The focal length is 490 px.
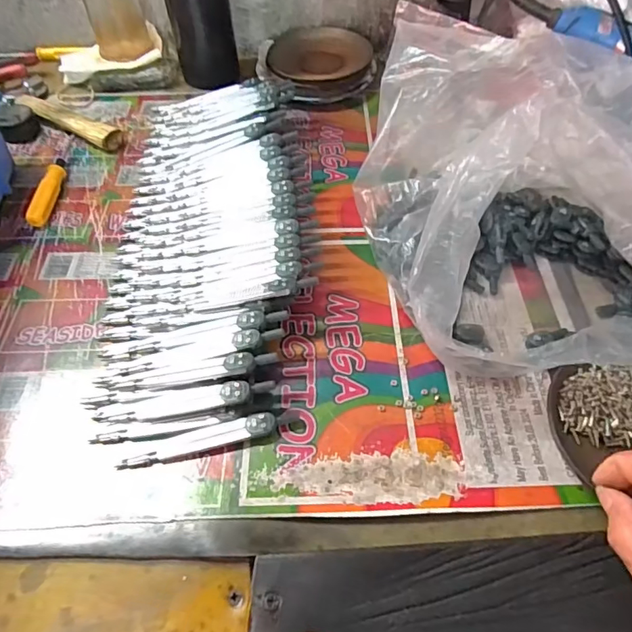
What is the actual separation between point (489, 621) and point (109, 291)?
1.089 feet

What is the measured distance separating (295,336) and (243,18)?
43.4cm

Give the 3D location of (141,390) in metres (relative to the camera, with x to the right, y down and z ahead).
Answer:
(-0.113, 0.048, 0.325)

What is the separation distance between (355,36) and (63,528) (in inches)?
22.31

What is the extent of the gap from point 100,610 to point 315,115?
0.475 meters

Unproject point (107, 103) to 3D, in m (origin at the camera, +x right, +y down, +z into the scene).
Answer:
(-0.224, -0.228, 0.544)

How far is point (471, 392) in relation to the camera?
0.330 metres

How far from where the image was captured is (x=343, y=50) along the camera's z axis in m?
0.569

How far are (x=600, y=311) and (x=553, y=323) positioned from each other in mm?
39

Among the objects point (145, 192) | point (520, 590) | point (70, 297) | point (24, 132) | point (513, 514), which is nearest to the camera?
point (520, 590)

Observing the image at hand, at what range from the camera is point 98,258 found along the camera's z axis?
1.347 feet

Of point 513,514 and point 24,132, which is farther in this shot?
point 24,132

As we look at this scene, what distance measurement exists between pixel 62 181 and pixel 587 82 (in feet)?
1.516

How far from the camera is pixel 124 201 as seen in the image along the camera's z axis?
450 millimetres

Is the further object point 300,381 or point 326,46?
point 326,46

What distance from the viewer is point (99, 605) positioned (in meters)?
0.259

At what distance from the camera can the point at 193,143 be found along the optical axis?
468 millimetres

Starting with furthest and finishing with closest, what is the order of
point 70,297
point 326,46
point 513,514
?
1. point 326,46
2. point 70,297
3. point 513,514

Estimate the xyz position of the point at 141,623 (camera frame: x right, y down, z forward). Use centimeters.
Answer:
(-8.9, 15.7, 25.4)

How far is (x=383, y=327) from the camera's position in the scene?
0.364m

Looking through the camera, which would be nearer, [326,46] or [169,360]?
[169,360]

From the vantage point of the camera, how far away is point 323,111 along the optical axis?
0.544 m

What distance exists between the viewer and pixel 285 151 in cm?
42.8
